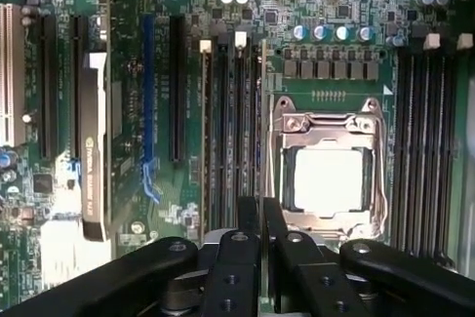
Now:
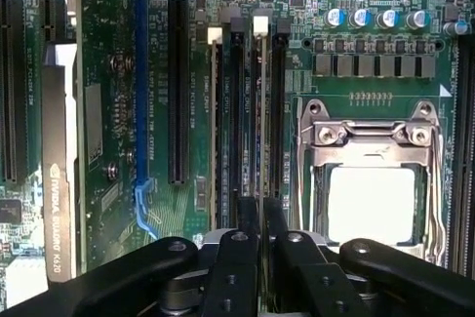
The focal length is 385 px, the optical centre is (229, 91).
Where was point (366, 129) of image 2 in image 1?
[324, 119]
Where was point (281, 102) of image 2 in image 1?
[257, 98]
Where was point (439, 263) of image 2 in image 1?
[383, 228]
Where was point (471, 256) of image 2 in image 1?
[409, 221]
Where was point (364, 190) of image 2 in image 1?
[322, 168]
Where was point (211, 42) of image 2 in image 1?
[202, 51]
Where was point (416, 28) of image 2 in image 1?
[364, 41]
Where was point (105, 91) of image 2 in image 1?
[124, 87]
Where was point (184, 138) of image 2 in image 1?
[182, 126]
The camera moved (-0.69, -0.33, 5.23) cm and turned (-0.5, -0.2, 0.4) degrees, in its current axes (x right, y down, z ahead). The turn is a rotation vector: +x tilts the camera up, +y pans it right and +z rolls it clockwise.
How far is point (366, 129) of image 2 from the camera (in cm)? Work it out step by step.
Same point in image 1: (324, 119)
Lens distortion: small
Without the rotation = (324, 119) rotated by (0.5, 0.2, -0.4) degrees = (326, 115)
Shift in x = 326 − 366 = -40 px
Pixels from centre = 326 − 229 = 97 px
Depth = (focal length × move right − pixels from centre × move ahead) / shift = (385 × (-0.69) − 97 × 5.23) / (-40) = (-265.65 − 507.31) / (-40) = -772.96 / (-40) = 19.3 cm
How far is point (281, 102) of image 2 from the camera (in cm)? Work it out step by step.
Same point in image 1: (257, 98)
Lens distortion: small
Without the rotation = (257, 98) rotated by (0.5, 0.2, -0.4) degrees = (258, 94)
Shift in x = 258 − 281 = -23 px
Pixels from centre = 258 − 229 = 29 px
Depth = (focal length × move right − pixels from centre × move ahead) / shift = (385 × (-0.69) − 29 × 5.23) / (-23) = (-265.65 − 151.67) / (-23) = -417.32 / (-23) = 18.1 cm
